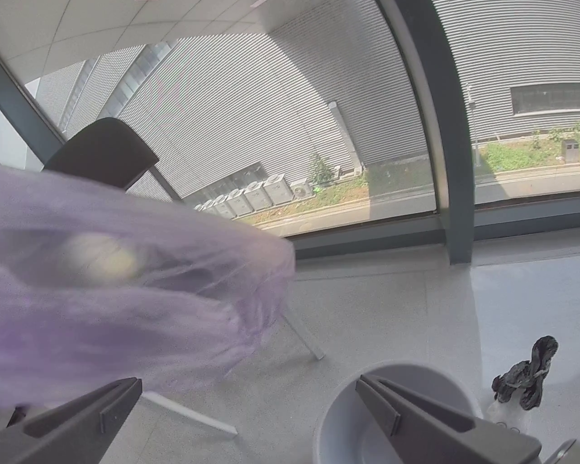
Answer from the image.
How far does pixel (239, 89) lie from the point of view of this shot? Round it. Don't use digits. Twenty-five inches.
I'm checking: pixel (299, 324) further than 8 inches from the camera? Yes.
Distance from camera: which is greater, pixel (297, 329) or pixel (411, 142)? Pixel (411, 142).
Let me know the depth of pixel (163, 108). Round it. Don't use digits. Twenty-eight inches.
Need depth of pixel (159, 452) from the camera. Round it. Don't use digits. Nineteen inches.
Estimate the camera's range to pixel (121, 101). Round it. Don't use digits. Twenty-seven inches.
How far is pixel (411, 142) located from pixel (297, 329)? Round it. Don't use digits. Twenty-three inches.
